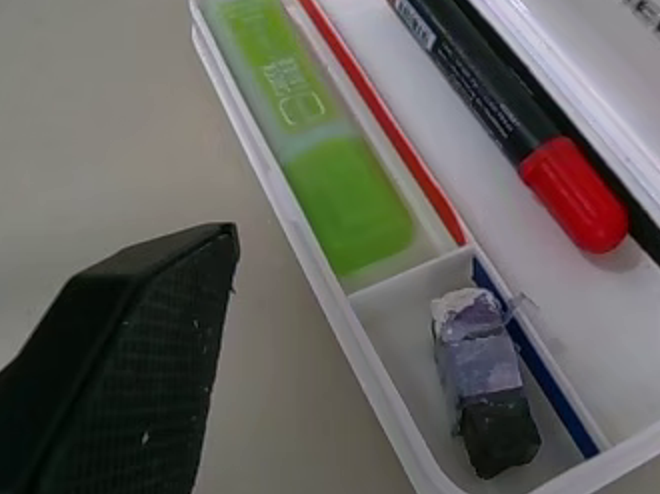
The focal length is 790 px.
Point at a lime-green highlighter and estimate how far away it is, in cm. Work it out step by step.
Pixel: (357, 213)
Edges: (270, 148), (345, 110)
Apparent size = √((345 - 270)² + (148 - 110)²) = 84 px
Actual size ≈ 2.6 cm
Distance = focal length · actual size / apparent size = 790 · 2.6 / 84 = 24.5 cm
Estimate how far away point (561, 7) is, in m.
0.253
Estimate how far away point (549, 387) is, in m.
0.194
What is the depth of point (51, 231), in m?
0.225
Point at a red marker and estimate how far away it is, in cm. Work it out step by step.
Pixel: (557, 169)
Edges: (484, 124), (526, 90)
Apparent size = √((526 - 484)² + (124 - 90)²) = 54 px
Actual size ≈ 1.6 cm
Distance = focal length · actual size / apparent size = 790 · 1.6 / 54 = 23.4 cm
